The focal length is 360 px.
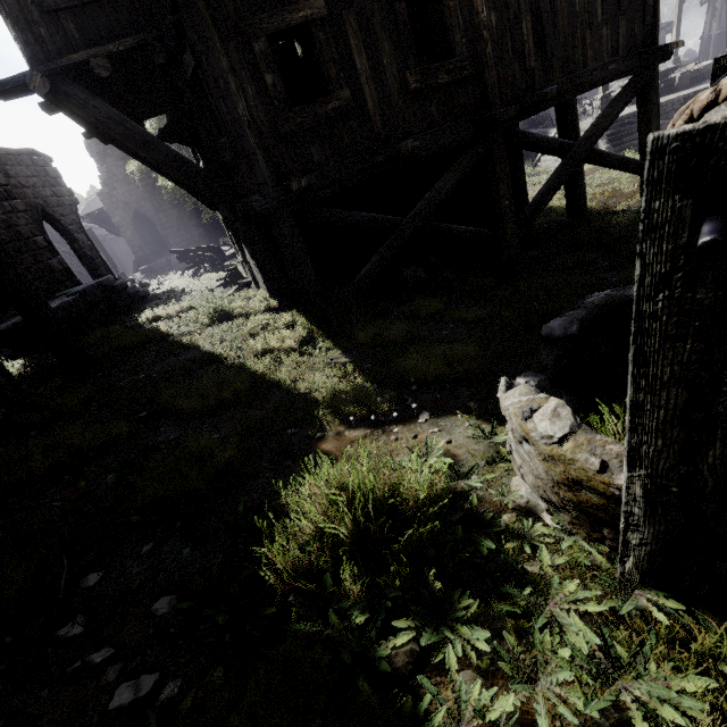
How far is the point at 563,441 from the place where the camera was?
1.72 m

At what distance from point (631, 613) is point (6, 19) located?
10299 millimetres

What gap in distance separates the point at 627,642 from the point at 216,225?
35964 mm

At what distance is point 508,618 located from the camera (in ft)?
5.32

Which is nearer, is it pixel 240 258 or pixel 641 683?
pixel 641 683

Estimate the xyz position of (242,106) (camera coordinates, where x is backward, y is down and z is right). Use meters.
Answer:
(-5.34, -3.78, -1.78)

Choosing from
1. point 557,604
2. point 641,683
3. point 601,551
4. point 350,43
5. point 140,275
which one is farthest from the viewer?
point 140,275

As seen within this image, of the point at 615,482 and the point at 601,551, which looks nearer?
the point at 615,482

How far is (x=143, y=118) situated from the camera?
10219mm

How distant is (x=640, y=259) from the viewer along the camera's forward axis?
3.04 feet

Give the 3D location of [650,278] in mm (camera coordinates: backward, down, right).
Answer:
(-936, -218, 738)

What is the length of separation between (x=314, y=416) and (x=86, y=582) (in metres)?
2.00

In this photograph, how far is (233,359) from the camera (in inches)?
234

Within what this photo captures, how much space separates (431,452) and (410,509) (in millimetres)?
775

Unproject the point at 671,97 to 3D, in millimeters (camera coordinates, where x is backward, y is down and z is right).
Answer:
(-18250, -13374, 15484)

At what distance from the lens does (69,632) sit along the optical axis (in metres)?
1.90

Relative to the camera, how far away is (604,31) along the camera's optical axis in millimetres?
7418

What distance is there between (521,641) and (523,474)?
2.98ft

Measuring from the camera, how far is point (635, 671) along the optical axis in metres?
1.33

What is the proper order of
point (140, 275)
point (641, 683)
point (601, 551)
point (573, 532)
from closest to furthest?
point (641, 683), point (601, 551), point (573, 532), point (140, 275)

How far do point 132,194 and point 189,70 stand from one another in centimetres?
2843

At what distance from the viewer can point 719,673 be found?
1.33 m

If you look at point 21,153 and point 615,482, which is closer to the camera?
point 615,482
